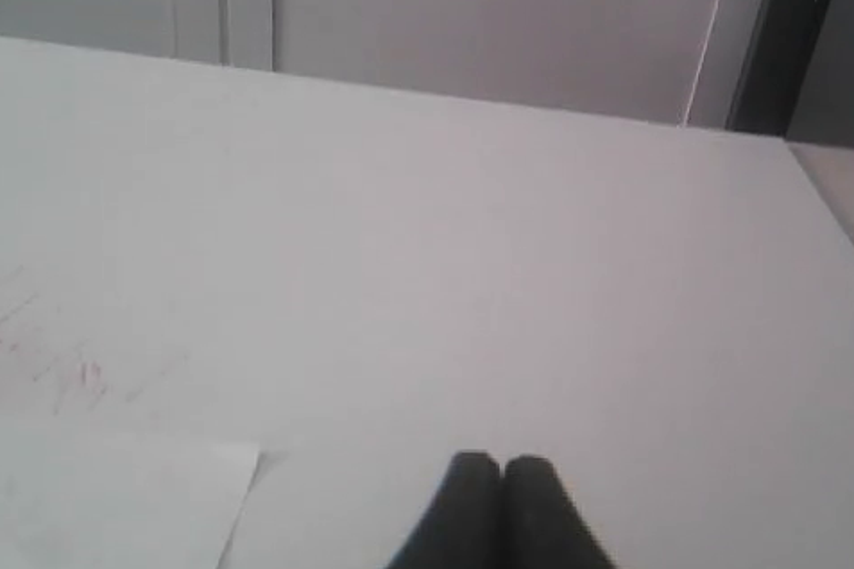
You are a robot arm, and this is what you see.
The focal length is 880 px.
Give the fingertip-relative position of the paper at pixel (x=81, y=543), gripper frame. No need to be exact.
15 cm to the left, 13 cm down, 17 cm forward.
